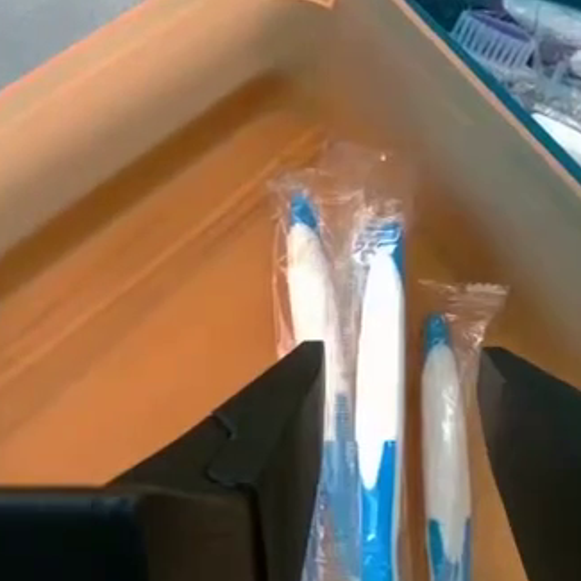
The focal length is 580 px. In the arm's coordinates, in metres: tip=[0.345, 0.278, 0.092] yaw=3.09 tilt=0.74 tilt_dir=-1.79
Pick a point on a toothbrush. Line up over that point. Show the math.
Toothbrush: at (381, 308)
Spot straight below the gripper: (376, 409)
Error right in the picture: about 0.001 m
Error up in the picture: about 0.024 m
Picture right, in the arm's axes = (cos(yaw), sin(yaw)) = (cos(3.09), sin(3.09)) = (-0.999, 0.052)
Picture up, in the arm's axes = (-sin(yaw), cos(yaw)) = (-0.052, -0.999)
Move = error right * picture right + error up * picture up = 0.001 * (-0.999, 0.052) + 0.024 * (-0.052, -0.999) = (-0.002, -0.024) m
New position = tip + move = (0.345, 0.278) + (-0.002, -0.024) = (0.343, 0.254) m
Length of the move = sqrt((-0.002)^2 + (-0.024)^2) = 0.024 m
Lined up before moving (within 0.02 m)? 0.024 >= 0.02, so no
